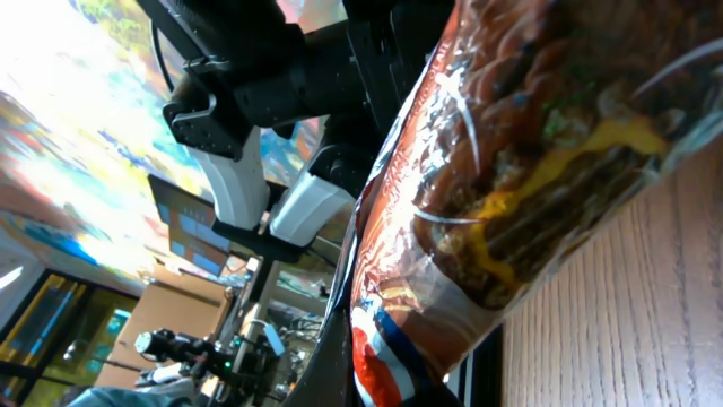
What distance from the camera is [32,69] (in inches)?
48.44

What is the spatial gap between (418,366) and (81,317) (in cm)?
387.4

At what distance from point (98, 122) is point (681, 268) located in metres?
1.69

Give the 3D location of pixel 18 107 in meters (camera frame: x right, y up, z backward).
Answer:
(-1.328, 0.367, -1.421)

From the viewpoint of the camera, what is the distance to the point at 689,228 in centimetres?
17.7

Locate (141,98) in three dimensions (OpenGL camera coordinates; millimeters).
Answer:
(-728, 346, -1224)

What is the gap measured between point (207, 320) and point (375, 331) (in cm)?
293.7

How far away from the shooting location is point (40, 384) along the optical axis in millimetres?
2774

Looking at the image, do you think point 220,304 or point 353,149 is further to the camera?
point 220,304

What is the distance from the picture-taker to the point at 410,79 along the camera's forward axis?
168 mm

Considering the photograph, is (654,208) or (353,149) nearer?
(654,208)

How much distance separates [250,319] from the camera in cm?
121.3

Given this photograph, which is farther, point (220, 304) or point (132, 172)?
point (220, 304)

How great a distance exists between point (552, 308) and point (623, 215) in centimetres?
6.9

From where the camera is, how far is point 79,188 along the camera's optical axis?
1844mm

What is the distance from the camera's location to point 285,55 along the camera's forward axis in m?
0.23

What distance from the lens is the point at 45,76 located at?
4.075 feet
